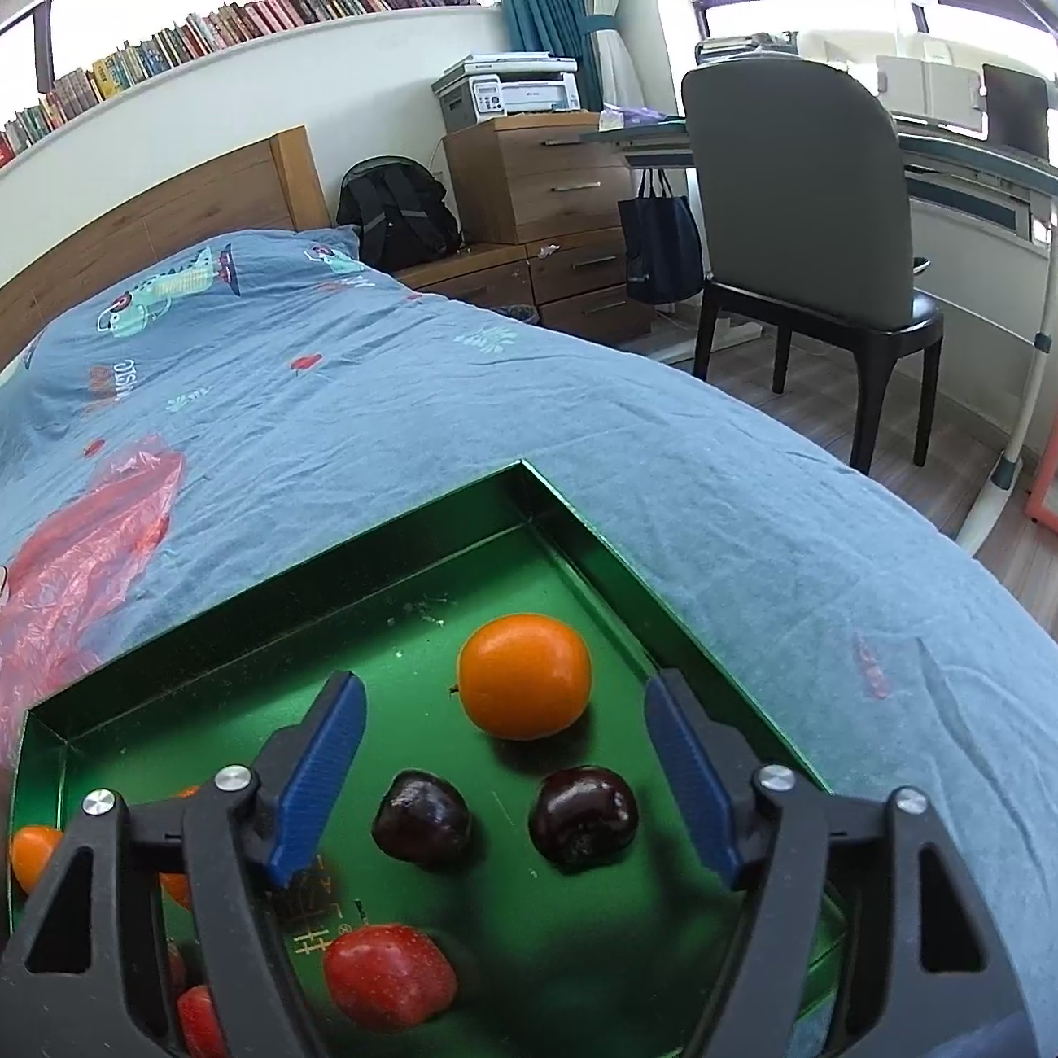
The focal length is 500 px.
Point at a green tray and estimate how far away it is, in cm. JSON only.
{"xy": [602, 960], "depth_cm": 10.0}
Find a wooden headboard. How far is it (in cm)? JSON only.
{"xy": [259, 185], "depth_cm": 110.6}
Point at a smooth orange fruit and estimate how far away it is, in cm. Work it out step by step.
Pixel: (526, 666)
Opposite edges: (457, 677), (591, 677)
Span in pixels = 591 - 457 = 134 px
Physical span ≈ 3.9 cm
Distance from the camera = focal length · physical span / span in pixels = 500 · 3.9 / 134 = 14.6 cm
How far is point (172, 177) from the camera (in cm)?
95.1
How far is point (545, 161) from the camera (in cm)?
116.8
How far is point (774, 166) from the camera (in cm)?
53.3
